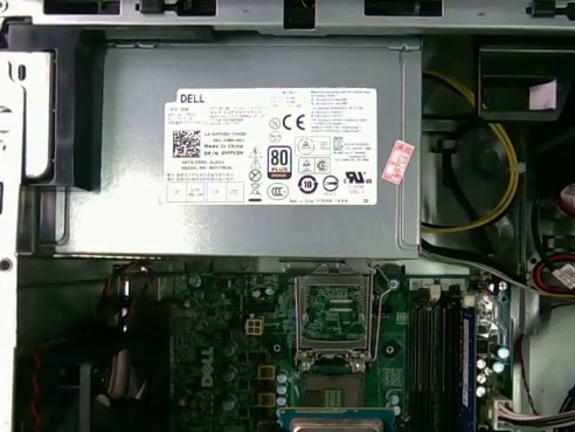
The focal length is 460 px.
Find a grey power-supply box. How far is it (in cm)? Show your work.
Location: (247, 146)
Endpoints: (238, 255), (240, 38)
Size in the image = √((240 − 238)² + (255 − 38)²) = 217 px
Actual size ≈ 7.9 cm
Depth = focal length × actual size ÷ size in the image = 460 × 7.9 ÷ 217 = 16.7 cm
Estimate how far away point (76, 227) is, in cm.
16.8
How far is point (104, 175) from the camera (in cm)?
16.8
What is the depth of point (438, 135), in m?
0.317
